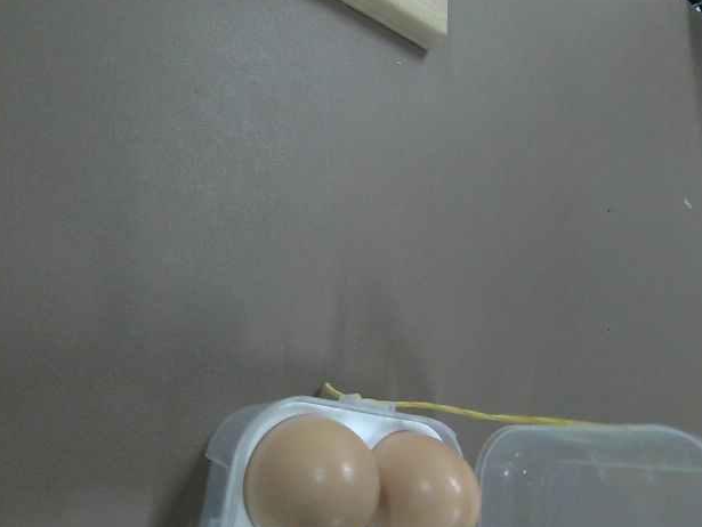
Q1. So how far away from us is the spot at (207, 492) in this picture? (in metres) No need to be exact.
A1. The camera is 0.19m from the spot at (207, 492).

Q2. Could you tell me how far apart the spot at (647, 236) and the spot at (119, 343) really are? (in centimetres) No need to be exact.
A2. Roughly 42cm in a straight line.

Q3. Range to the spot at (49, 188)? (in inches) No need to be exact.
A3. It's 7in away.

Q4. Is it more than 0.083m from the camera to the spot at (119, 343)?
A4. yes

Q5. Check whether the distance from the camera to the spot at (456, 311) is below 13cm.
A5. no

